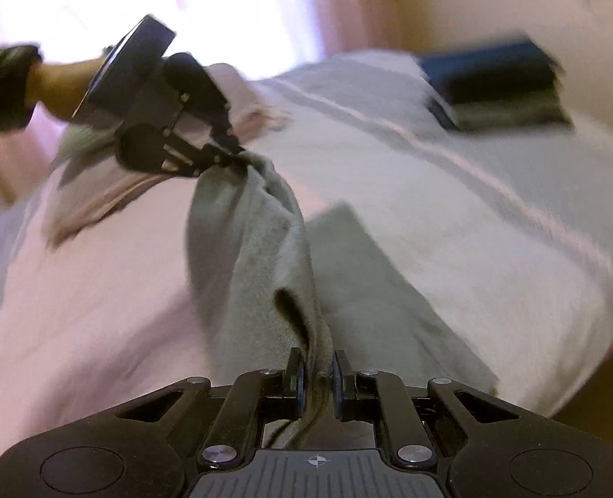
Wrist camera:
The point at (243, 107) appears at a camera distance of 32.6 in.
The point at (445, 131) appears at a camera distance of 24.1 in.
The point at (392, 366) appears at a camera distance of 11.7 in.
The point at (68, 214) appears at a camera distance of 29.3 in.
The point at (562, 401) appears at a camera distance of 10.6 in.
